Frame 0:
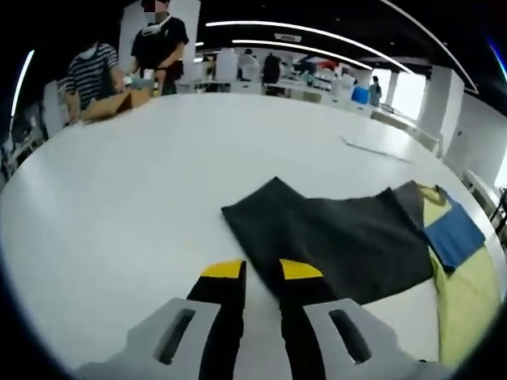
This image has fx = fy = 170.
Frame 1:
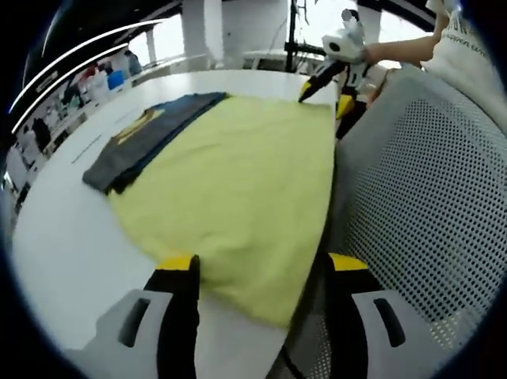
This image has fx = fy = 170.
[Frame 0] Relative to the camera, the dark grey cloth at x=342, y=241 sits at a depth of 13.9 cm.
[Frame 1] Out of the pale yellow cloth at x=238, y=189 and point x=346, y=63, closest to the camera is the pale yellow cloth at x=238, y=189.
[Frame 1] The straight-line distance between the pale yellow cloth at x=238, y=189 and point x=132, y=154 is 19.5 cm.
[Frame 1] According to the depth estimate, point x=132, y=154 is 20.9 cm from the camera.
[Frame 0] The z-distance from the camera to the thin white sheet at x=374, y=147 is 37.8 cm.
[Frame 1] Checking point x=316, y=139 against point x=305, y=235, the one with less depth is point x=305, y=235.
